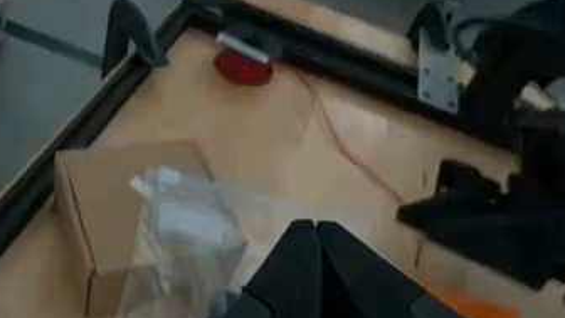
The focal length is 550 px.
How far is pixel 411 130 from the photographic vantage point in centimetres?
61.2

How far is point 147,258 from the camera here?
1.092 feet

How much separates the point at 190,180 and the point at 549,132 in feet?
0.818

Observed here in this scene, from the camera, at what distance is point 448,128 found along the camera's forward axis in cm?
63.7

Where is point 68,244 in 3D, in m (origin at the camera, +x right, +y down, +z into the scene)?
(-0.143, 0.057, 0.360)

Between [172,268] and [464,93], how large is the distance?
445 mm

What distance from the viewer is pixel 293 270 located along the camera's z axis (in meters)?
0.081

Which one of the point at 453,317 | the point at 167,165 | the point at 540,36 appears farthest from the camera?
the point at 540,36

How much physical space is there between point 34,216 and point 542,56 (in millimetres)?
494

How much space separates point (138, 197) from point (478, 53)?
43.4 centimetres

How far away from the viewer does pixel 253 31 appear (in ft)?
2.013

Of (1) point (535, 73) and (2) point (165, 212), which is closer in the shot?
(2) point (165, 212)

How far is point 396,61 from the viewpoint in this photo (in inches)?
27.22

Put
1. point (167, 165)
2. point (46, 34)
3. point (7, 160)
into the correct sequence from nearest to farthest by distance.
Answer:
point (167, 165) < point (7, 160) < point (46, 34)

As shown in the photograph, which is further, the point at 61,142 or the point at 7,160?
the point at 7,160

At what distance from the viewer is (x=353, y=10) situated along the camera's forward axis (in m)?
2.479

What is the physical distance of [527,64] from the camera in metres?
0.569

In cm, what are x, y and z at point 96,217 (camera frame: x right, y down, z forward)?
(-11.7, 3.7, 34.1)

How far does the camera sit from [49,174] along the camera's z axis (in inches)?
15.60

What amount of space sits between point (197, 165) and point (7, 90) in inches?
51.78

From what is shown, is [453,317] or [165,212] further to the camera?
[165,212]

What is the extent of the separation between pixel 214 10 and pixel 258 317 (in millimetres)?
603

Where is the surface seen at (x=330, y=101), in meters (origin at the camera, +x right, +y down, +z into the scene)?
(0.053, -0.064, 0.607)
